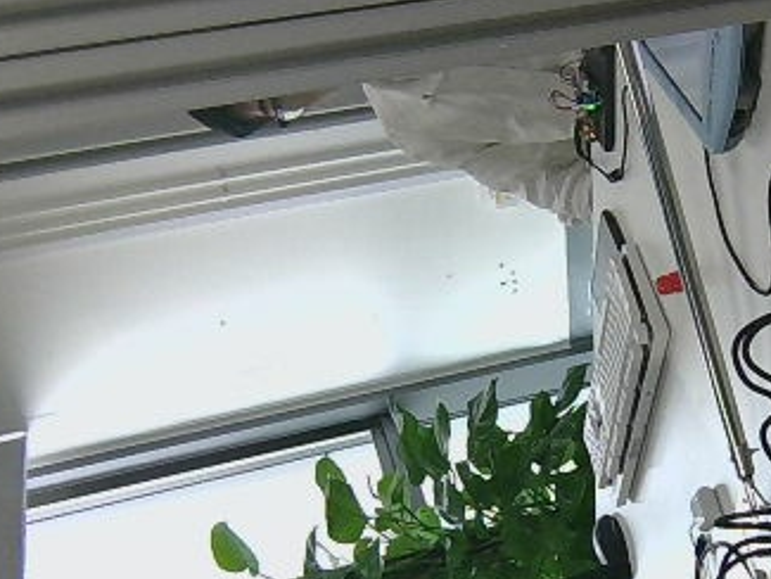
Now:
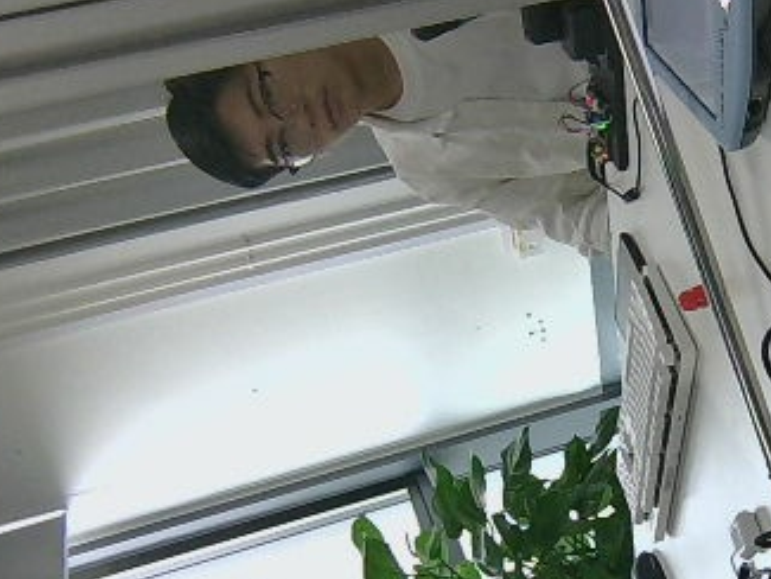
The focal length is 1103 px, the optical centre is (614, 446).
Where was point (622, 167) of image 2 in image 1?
[608, 147]
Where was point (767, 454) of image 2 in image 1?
[730, 437]
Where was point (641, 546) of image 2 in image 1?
[603, 509]
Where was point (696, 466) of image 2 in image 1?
[661, 439]
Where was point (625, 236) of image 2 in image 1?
[606, 213]
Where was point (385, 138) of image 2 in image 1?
[374, 94]
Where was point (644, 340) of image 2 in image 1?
[618, 317]
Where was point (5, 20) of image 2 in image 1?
[81, 54]
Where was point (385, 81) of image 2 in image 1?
hidden
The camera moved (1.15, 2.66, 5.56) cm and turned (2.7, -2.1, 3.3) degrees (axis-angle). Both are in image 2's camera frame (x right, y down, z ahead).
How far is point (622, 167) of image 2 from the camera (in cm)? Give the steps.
Match in image 1: (608, 147)
Lens distortion: small
With the camera's turn undone = (608, 147) rotated by (-2.7, 2.1, -3.3) degrees = (633, 202)
Shift in y = 202 − 167 = 35 px
Pixels from centre = 202 − 446 = -244 px
Depth = (focal length × move down − pixels from centre × move ahead) ÷ shift = (1103 × 2.66 − (-244) × 5.56) ÷ 35 = (2933.98 − (-1356.64)) ÷ 35 = 4290.62 ÷ 35 = 122.6 cm
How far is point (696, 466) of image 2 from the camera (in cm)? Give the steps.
Match in image 1: (661, 439)
Lens distortion: small
With the camera's turn undone = (661, 439) rotated by (-2.7, 2.1, -3.3) degrees = (703, 487)
Shift in y = 487 − 466 = 21 px
Pixels from centre = 487 − 446 = 41 px
Depth = (focal length × move down − pixels from centre × move ahead) ÷ shift = (1103 × 2.66 − 41 × 5.56) ÷ 21 = (2933.98 − 227.96) ÷ 21 = 2706.02 ÷ 21 = 128.9 cm
